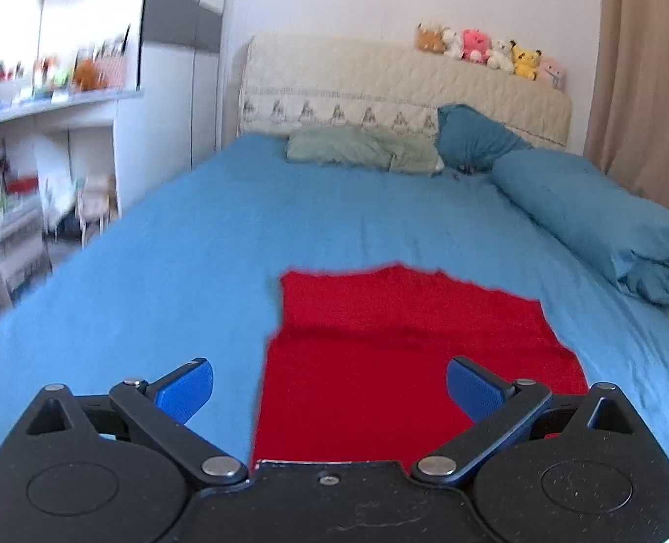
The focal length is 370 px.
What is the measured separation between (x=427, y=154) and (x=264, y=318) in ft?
3.911

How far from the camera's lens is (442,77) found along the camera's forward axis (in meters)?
1.634

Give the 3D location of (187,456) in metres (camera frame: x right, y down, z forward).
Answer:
(-0.030, 0.037, 0.063)

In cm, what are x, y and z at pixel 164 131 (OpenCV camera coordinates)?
(-66.4, -55.3, 124.3)

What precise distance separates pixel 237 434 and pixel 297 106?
171.9 centimetres

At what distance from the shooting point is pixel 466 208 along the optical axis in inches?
43.56

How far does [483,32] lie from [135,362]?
215.9 cm

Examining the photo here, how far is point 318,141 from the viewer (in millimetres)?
1443

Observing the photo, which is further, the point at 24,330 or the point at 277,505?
the point at 24,330

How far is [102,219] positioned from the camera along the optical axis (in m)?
0.998

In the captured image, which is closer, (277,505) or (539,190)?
(277,505)

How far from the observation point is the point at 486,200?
1.206m

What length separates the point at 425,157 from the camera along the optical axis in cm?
143.0

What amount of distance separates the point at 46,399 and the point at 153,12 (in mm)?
1377

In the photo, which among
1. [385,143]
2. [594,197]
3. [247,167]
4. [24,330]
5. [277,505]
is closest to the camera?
[277,505]

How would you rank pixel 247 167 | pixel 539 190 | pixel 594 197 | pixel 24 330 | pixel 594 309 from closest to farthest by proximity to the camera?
pixel 24 330, pixel 594 309, pixel 594 197, pixel 539 190, pixel 247 167

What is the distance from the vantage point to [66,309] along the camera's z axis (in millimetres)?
443

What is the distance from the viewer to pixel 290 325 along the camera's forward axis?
1.640 ft

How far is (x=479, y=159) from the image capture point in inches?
62.55

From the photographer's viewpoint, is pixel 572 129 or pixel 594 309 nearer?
pixel 594 309

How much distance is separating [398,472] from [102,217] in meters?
1.225

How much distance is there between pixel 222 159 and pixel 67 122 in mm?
609

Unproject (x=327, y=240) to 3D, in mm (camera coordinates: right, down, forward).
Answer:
(-15, -67, 777)
